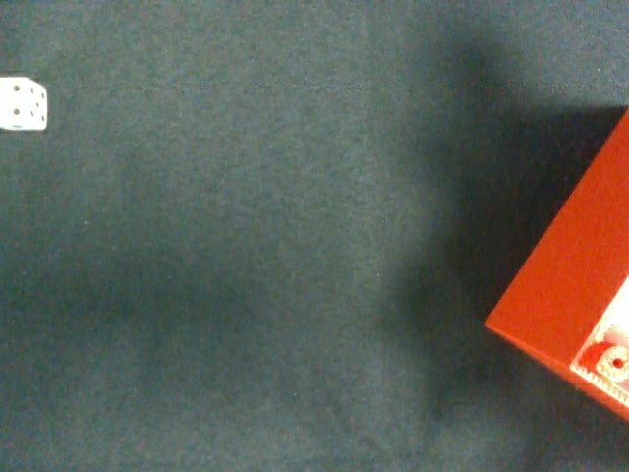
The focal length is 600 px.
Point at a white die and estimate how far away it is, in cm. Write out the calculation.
Pixel: (22, 104)
Edge pixels: (24, 77), (24, 130)
Size in the image = 130 - 77 = 53 px
Actual size ≈ 1.9 cm
Distance from the camera = focal length · actual size / size in the image = 600 · 1.9 / 53 = 21.5 cm
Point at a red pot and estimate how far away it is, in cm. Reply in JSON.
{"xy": [564, 296], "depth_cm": 17.9}
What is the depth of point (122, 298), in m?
0.232
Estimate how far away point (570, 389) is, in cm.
22.8
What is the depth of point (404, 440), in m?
0.229
